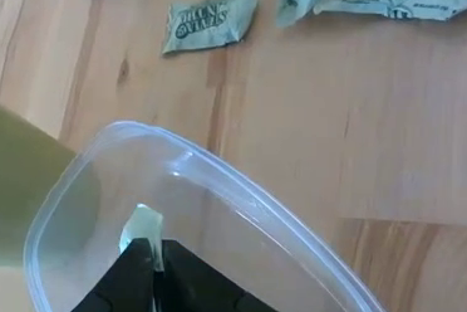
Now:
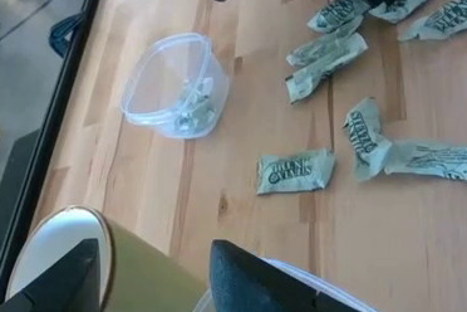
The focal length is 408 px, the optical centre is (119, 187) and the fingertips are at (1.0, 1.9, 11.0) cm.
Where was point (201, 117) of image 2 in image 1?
out of view
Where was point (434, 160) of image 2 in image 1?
out of view
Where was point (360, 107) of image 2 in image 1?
out of view
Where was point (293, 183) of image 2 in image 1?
[203, 36]
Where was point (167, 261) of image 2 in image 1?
[32, 130]
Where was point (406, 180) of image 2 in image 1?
[340, 25]
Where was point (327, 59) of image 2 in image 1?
out of view
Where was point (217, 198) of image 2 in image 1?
[119, 61]
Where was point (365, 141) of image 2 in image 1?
out of view
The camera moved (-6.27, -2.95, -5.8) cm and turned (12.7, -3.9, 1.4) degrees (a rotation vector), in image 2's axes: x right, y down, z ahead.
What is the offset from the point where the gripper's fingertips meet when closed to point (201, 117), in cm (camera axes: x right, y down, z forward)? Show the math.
Match in image 1: out of view, so can't triangulate
Estimated depth ≈ 35.2 cm
Right of the camera = (x − centre x) × depth / focal length = (201 − 119) × 35.2 / 408 = 7.1 cm
Down from the camera = (y − centre y) × depth / focal length = (117 − 187) × 35.2 / 408 = -6.0 cm
Offset = (right, down, depth) − fingertips = (7.1, -6.0, 35.2) − (1.0, 1.9, 11.0) = (6.1, -7.9, 24.2) cm
Between the fingers? no
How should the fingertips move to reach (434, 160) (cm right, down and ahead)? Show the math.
Match in image 1: out of view, so can't triangulate
Estimated depth ≈ 22.5 cm
Right of the camera ≈ 17.6 cm
Down from the camera ≈ -1.5 cm
Offset = (right, down, depth) − fingertips = (17.6, -1.5, 22.5) − (1.0, 1.9, 11.0) = (16.6, -3.4, 11.5) cm
Between the fingers? no
